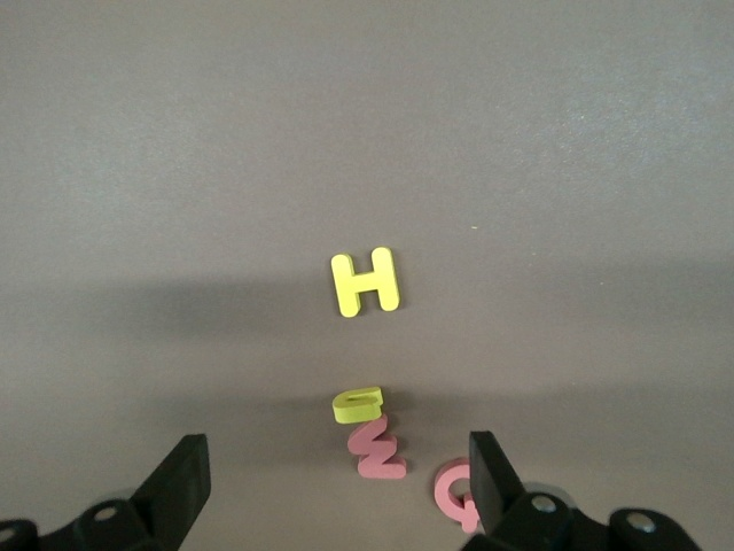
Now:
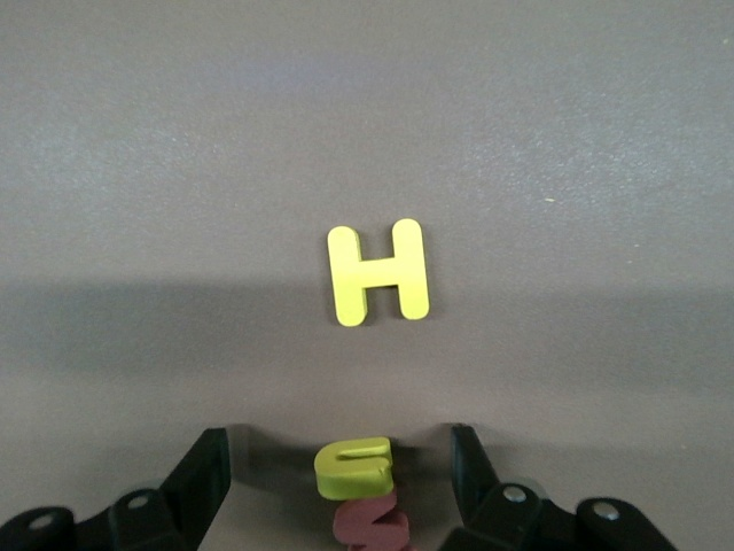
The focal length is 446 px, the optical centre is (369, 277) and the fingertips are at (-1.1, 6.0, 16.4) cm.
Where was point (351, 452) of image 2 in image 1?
[355, 396]
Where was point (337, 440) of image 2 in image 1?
[344, 388]
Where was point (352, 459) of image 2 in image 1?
[356, 400]
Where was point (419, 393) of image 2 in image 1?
[397, 356]
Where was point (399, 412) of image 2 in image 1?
[386, 369]
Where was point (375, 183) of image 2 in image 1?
[360, 222]
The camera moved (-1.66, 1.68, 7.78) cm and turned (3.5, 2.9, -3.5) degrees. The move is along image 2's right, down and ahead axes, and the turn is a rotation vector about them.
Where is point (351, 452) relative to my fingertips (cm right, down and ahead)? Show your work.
Match in image 1: (355, 396)
Lens distortion: small
Without the rotation = (355, 396) rotated by (-3.5, -2.9, 3.5) degrees = (324, 424)
Parallax in y = 424 - 452 = -28 px
Pixels from centre = 424 - 277 = 147 px
Depth = (focal length · move down - pixels from centre · move ahead) / parallax = (446 · 1.68 - 147 · 7.78) / (-28) = (749.28 - 1143.66) / (-28) = -394.38 / (-28) = 14.1 cm
Right of the camera = (x - centre x) · depth / focal length = (351 - 369) · 14.1 / 446 = -0.6 cm
Down from the camera = (y - centre y) · depth / focal length = (452 - 277) · 14.1 / 446 = 5.5 cm
Offset = (right, down, depth) - fingertips = (-0.6, 5.5, 14.1) - (-1.1, 6.0, 16.4) = (0.5, -0.5, -2.3) cm
Between the fingers? yes
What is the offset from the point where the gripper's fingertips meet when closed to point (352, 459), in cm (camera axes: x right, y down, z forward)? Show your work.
Match in image 1: (356, 400)
Lens distortion: small
Without the rotation = (356, 400) rotated by (-3.5, -2.9, 3.5) degrees = (324, 429)
Parallax in y = 429 - 459 = -30 px
Pixels from centre = 429 - 277 = 152 px
Depth = (focal length · move down - pixels from centre · move ahead) / parallax = (446 · 1.68 - 152 · 7.78) / (-30) = (749.28 - 1182.56) / (-30) = -433.28 / (-30) = 14.4 cm
Right of the camera = (x - centre x) · depth / focal length = (352 - 369) · 14.4 / 446 = -0.5 cm
Down from the camera = (y - centre y) · depth / focal length = (459 - 277) · 14.4 / 446 = 5.9 cm
Offset = (right, down, depth) - fingertips = (-0.5, 5.9, 14.4) - (-1.1, 6.0, 16.4) = (0.6, -0.1, -2.0) cm
Between the fingers? yes
